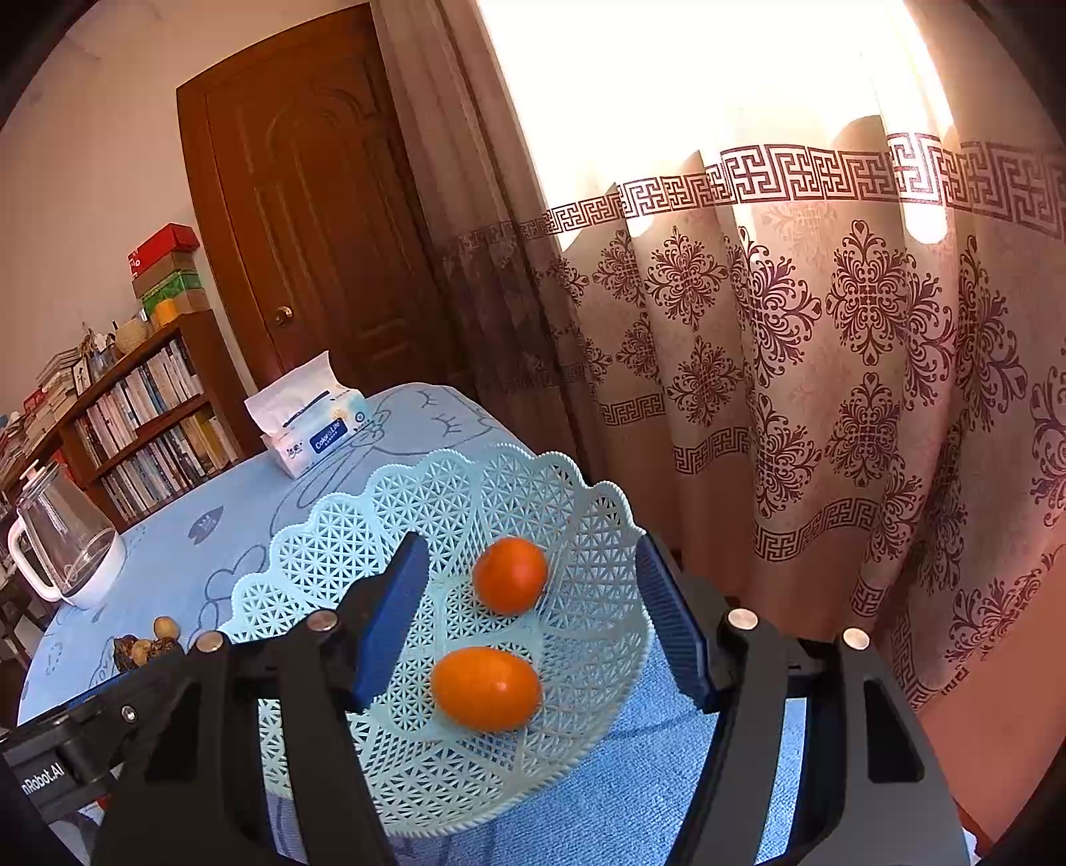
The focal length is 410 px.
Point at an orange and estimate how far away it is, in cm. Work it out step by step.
Position in the image: (512, 566)
Opposite edges: (479, 558), (540, 593)
Apparent size = √((540 - 479)² + (593 - 558)²) = 70 px
Actual size ≈ 3.5 cm
Depth = focal length · actual size / apparent size = 410 · 3.5 / 70 = 20.5 cm
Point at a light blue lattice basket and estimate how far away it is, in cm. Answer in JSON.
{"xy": [438, 777], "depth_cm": 11.7}
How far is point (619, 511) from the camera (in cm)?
16.8
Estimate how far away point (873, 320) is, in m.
0.29
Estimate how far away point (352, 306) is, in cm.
126.9
